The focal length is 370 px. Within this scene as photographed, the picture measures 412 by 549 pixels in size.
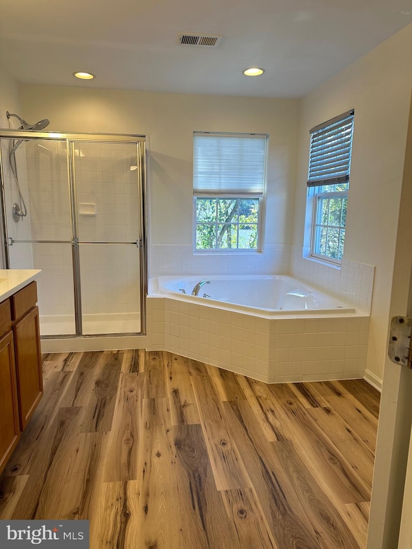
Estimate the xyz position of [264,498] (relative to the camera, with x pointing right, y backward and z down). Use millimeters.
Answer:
(268, -1685, 1032)

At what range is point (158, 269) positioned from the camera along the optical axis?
4121 millimetres

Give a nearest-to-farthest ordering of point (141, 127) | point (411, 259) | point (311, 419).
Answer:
point (411, 259) → point (311, 419) → point (141, 127)

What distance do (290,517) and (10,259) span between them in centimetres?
298

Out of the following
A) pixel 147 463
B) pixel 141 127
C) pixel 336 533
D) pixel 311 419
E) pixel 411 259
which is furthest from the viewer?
pixel 141 127

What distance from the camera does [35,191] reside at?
12.5ft

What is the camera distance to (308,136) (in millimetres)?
3857

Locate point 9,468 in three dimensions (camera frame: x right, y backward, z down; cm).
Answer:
(-100, -185, 98)

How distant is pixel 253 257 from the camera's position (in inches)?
168

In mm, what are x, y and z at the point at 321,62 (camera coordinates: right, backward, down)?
(944, -2986, -1730)

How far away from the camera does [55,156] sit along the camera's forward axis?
3746mm

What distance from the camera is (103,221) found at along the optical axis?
3986 mm

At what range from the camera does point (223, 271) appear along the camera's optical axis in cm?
423

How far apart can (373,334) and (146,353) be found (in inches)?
76.1

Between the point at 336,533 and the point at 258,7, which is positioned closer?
the point at 336,533

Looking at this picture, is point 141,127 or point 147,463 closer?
point 147,463

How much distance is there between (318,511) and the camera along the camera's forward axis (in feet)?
5.29

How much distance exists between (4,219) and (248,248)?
2.55 meters

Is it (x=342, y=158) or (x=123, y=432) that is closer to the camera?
(x=123, y=432)

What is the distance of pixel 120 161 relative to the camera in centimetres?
386

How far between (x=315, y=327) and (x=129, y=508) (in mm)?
1789

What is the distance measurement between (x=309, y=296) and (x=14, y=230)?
2.88 m

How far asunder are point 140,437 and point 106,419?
0.31m
